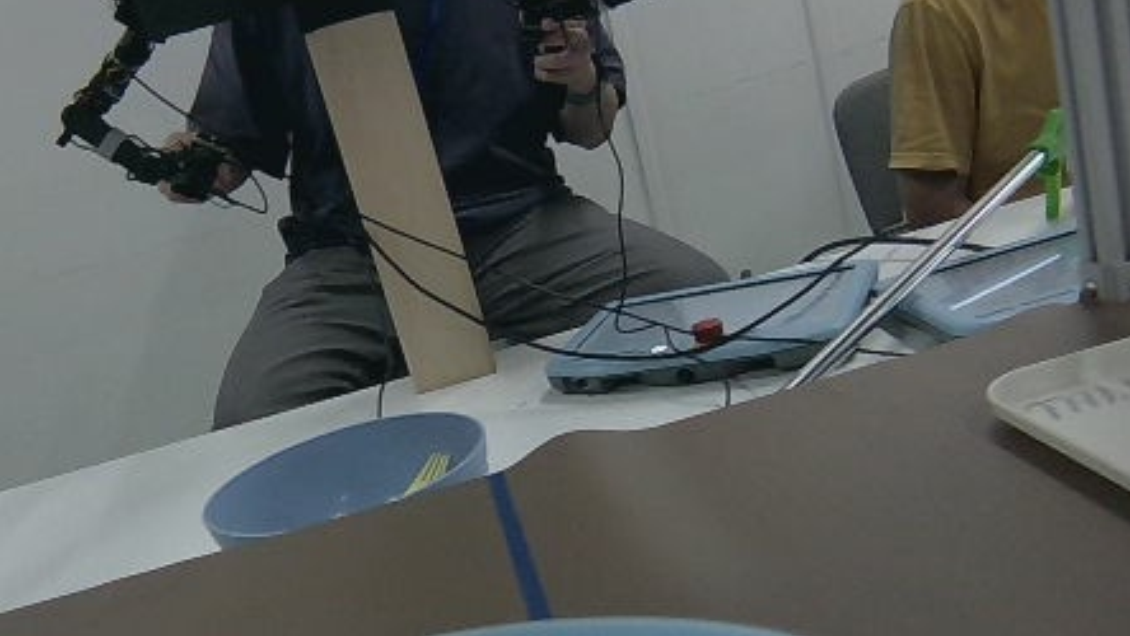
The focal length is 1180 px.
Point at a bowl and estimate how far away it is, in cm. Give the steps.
Position in the image: (342, 471)
Edge pixels: (204, 513), (483, 431)
Size in the image = sqrt((483 - 204)**2 + (513 - 431)**2) = 291 px
Actual size ~ 19.5 cm
Distance from the camera = focal length * actual size / size in the image = 1180 * 19.5 / 291 = 79.1 cm
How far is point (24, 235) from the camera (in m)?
2.440
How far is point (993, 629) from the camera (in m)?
0.412
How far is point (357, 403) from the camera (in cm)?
131.8
